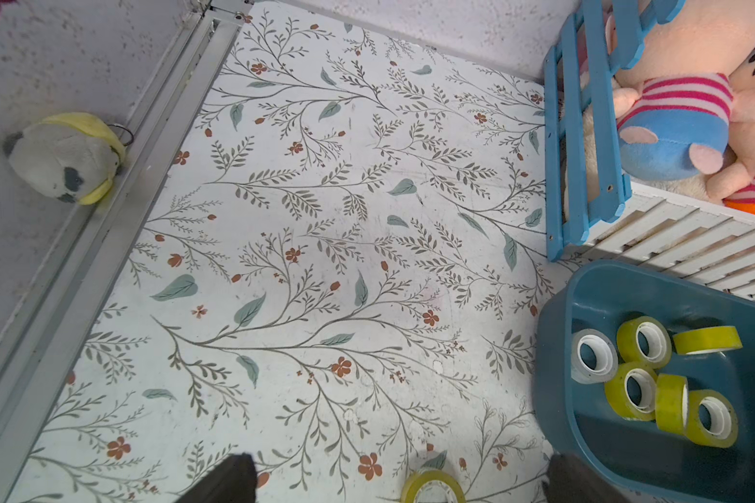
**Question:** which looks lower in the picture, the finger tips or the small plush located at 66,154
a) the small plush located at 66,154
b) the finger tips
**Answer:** b

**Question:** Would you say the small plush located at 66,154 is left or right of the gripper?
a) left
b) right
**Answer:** a

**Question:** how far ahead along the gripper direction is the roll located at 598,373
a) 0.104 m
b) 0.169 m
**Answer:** b

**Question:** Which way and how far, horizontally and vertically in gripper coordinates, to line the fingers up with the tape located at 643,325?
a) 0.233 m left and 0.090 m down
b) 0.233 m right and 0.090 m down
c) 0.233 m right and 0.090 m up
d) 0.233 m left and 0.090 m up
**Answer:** b

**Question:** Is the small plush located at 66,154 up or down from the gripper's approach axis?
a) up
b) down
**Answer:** a

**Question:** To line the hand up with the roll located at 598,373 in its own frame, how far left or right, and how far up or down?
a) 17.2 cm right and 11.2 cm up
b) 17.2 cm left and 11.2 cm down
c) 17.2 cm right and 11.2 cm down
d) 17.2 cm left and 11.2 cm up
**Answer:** c

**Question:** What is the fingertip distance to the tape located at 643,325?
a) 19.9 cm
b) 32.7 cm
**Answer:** b

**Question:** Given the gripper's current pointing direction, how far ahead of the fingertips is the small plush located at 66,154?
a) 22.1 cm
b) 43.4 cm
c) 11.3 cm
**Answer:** a

